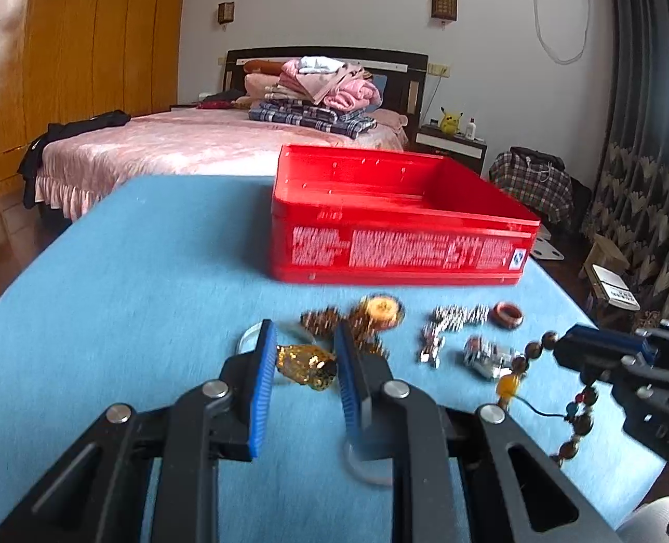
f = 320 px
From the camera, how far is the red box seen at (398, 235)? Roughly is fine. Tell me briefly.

The estimated depth of the red box seen at (398, 235) from the camera is 24 cm.

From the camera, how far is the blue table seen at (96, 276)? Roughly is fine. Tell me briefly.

The estimated depth of the blue table seen at (96, 276) from the camera is 22 cm.

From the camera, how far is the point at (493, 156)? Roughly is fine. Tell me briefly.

The estimated depth of the point at (493, 156) from the camera is 213 cm.

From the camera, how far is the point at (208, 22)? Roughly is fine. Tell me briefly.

The estimated depth of the point at (208, 22) from the camera is 246 cm.

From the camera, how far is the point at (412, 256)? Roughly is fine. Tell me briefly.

The estimated depth of the point at (412, 256) from the camera is 25 cm.

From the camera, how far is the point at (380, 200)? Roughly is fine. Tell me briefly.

The estimated depth of the point at (380, 200) from the camera is 44 cm.

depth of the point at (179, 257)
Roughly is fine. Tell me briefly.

Seen from the camera, the point at (179, 257) lies at a depth of 26 cm.

